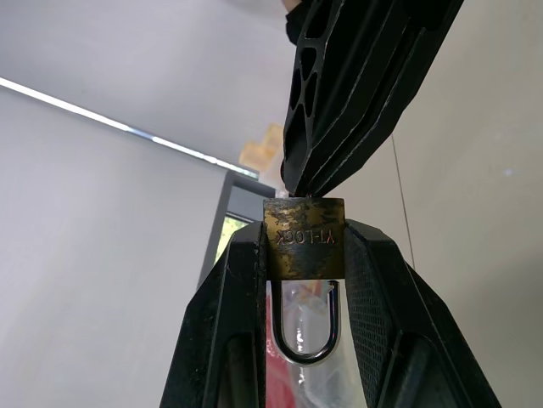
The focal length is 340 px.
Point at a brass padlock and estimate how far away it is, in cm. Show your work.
Position in the image: (304, 227)
Opposite edges: (304, 198), (305, 279)
Size in the image = sqrt((305 - 304)^2 + (279 - 198)^2) = 81 px
Physical size: about 2.3 cm
Distance from the camera = focal length * physical size / size in the image = 340 * 2.3 / 81 = 9.7 cm
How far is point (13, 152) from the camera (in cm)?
86.1
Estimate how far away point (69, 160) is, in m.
0.900
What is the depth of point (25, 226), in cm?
80.4
